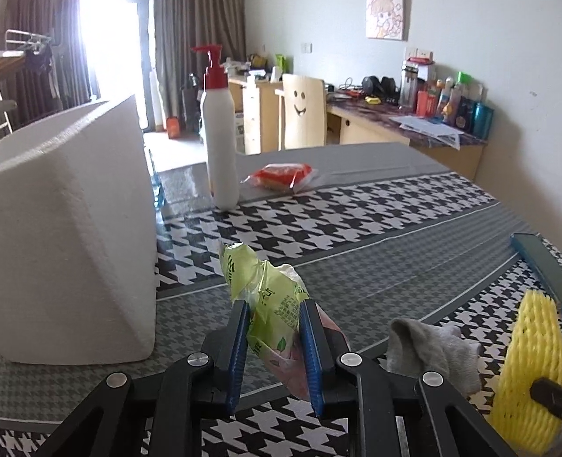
Prompt: Nearer to camera: point (117, 254), or point (251, 206)? Use a full sentence.
Response: In this photo, of point (117, 254) and point (251, 206), the one closer to the camera is point (117, 254).

Prompt: How far is point (143, 183) from where the picture was taken? In cm, please. Use a full sentence.
Response: From where the picture was taken, point (143, 183) is about 23.0 cm away.

Prompt: How far away from the viewer does point (292, 128) sit? In cm, please. Use a full sentence.
Response: The picture puts point (292, 128) at a depth of 125.1 cm.

Prompt: Which object lies further away from the lens, point (118, 134) or point (307, 11)? Use a full sentence.
Response: Looking at point (118, 134) and point (307, 11), the one further back is point (307, 11).

Prompt: Point (327, 221) — depth? In cm, please. Use a full sentence.
Response: Point (327, 221) has a depth from the camera of 31.8 cm.

